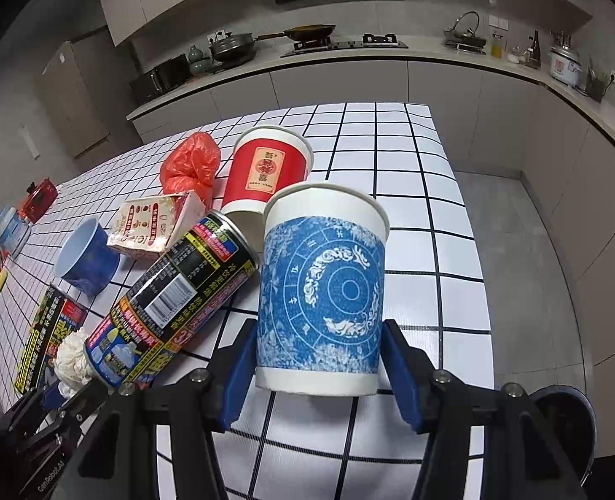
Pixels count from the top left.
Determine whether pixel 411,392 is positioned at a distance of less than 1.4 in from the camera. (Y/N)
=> N
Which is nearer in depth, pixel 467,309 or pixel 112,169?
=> Pixel 467,309
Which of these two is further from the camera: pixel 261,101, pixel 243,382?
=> Pixel 261,101
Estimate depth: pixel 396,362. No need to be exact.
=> Approx. 3 in
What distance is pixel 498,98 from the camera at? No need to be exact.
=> Approx. 39 in
